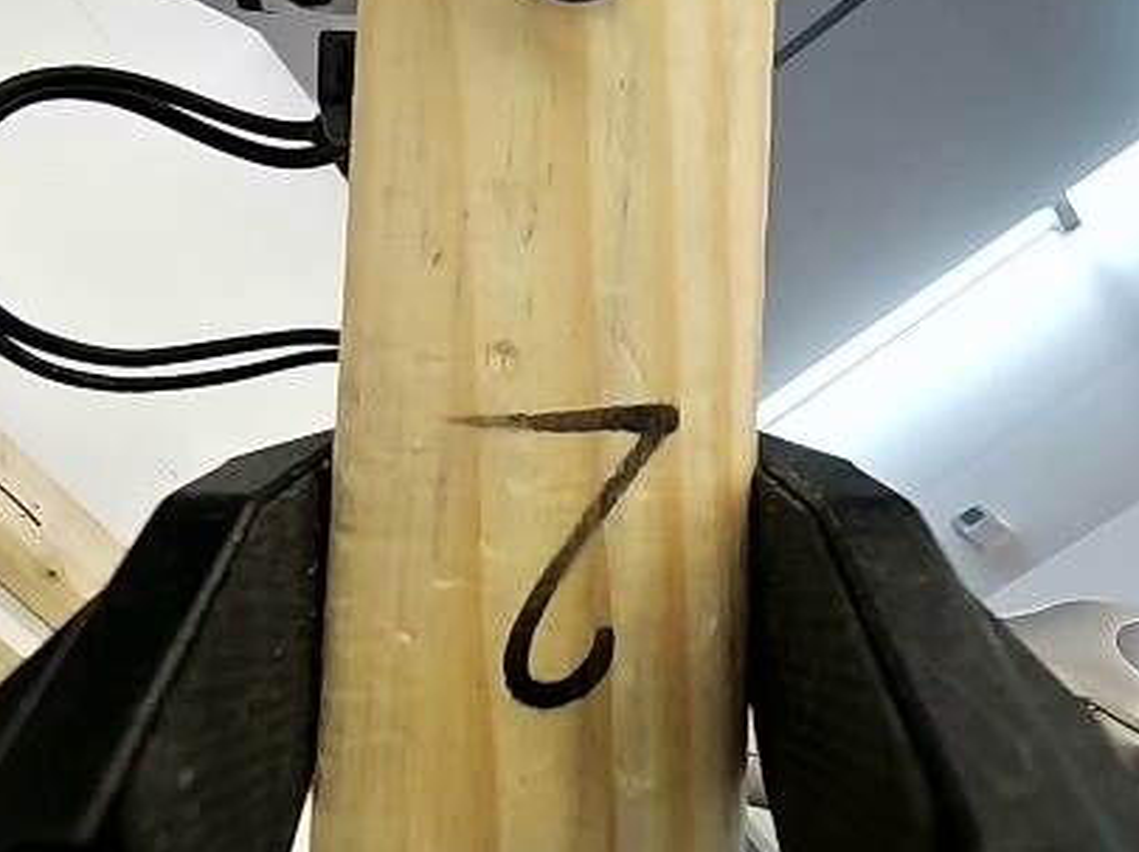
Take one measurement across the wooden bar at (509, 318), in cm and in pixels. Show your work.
Physical size ≈ 4.0 cm
Endpoints: (347, 313), (757, 328)
Apparent size = √((757 - 347)² + (328 - 313)²) = 410 px
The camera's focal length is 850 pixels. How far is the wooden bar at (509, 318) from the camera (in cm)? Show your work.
Depth = focal length · physical size / apparent size = 850 · 4.0 / 410 = 8.3 cm
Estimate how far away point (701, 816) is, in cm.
7.9
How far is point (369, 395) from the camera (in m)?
0.08
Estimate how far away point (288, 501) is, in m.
0.08
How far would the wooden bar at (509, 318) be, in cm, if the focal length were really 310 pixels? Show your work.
Depth = focal length · physical size / apparent size = 310 · 4.0 / 410 = 3.0 cm
